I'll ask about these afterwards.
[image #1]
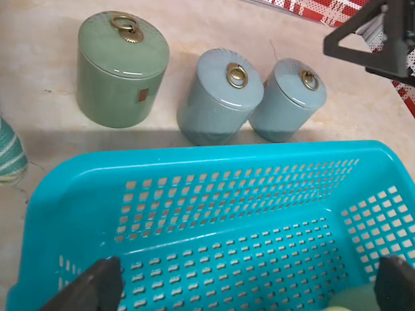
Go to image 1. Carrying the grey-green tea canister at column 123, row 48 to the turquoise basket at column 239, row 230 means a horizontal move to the right in the frame.
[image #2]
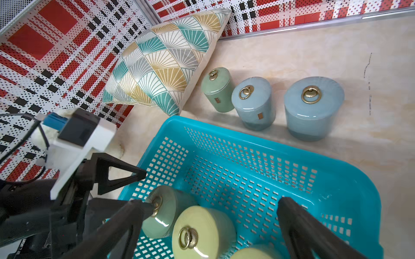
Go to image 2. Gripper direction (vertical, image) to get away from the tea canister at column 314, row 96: down.
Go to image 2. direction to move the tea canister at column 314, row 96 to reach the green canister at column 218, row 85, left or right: left
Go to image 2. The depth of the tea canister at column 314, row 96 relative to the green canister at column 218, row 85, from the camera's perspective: closer.
